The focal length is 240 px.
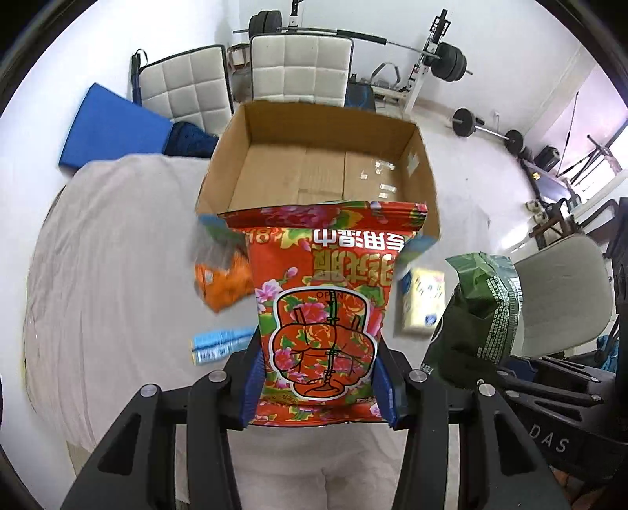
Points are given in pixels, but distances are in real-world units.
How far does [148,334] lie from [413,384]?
35.5 centimetres

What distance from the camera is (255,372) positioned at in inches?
3.25

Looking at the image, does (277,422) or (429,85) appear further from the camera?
(429,85)

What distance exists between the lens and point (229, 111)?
2.509 feet

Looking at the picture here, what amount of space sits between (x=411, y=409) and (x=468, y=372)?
0.08 m

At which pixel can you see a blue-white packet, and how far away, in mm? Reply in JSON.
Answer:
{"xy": [219, 349], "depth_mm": 283}

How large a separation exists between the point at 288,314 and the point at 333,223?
0.04 meters

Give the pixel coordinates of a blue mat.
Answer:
[113,124]

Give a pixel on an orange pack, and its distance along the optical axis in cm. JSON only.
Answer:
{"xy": [226, 282], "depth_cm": 29.8}

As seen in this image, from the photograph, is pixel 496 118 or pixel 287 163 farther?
pixel 496 118

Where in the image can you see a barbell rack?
(428,51)

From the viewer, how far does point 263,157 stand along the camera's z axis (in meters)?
0.40

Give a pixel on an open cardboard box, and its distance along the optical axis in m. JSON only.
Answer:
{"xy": [322, 164], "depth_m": 0.407}

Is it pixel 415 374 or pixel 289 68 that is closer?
pixel 415 374

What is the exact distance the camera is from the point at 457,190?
136.8 centimetres

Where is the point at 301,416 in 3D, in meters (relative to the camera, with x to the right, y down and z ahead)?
(-0.006, 0.069, 0.094)

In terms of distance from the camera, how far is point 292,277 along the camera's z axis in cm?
8.6

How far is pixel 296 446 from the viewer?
0.25 meters

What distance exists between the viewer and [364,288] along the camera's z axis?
86mm

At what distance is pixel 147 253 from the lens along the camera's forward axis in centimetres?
32.4

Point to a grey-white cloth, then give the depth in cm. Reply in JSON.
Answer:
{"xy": [117, 254], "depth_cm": 31.6}

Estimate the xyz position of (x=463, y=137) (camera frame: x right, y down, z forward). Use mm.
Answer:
(1319, -1132, 1637)

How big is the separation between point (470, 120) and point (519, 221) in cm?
90.8
